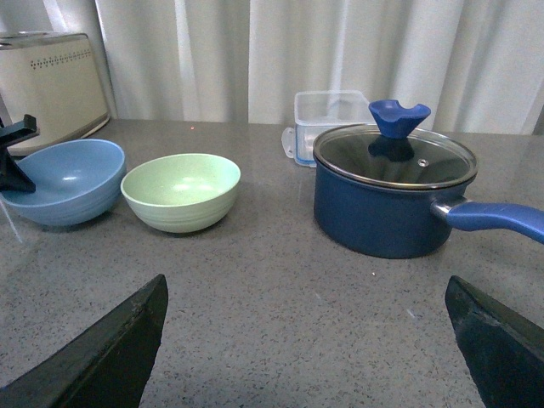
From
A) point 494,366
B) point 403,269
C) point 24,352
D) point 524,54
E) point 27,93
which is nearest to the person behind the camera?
point 494,366

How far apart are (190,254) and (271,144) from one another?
34.3cm

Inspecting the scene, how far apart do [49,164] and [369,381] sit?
0.45m

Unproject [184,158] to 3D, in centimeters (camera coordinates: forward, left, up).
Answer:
(44.7, 11.7, 6.5)

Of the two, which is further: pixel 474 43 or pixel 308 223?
pixel 474 43

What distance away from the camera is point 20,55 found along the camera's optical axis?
514 millimetres

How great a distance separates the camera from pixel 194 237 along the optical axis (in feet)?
1.25

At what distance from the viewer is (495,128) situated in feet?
2.29

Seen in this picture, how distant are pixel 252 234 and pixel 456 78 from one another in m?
0.56

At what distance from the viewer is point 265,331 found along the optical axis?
0.27 meters

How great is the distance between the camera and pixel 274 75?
2.257ft

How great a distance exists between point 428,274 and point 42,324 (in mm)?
349

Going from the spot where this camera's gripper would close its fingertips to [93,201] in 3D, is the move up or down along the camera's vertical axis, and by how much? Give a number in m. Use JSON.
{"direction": "up", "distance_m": 0.029}

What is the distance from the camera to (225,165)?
43.4 centimetres

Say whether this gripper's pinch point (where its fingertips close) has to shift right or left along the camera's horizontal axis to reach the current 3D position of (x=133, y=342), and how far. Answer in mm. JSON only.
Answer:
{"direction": "left", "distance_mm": 40}

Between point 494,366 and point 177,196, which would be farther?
point 177,196

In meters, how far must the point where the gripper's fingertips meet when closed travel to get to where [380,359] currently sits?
0.19

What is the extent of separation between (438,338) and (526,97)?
0.63 meters

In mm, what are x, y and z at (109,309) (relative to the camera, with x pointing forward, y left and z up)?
(292, 142, -89)

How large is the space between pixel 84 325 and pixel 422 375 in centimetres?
26.6

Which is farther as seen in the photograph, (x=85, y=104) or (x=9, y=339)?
(x=85, y=104)

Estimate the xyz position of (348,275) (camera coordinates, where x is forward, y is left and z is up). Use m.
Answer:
(0.327, -0.074, -0.066)

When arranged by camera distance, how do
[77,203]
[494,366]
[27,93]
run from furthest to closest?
1. [27,93]
2. [77,203]
3. [494,366]

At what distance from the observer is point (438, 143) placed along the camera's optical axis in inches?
14.74

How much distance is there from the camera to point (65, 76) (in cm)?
61.1

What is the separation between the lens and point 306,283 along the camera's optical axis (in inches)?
12.58

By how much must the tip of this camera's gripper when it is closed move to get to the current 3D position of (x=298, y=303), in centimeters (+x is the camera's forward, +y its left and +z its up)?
(19.8, -1.5, -6.1)
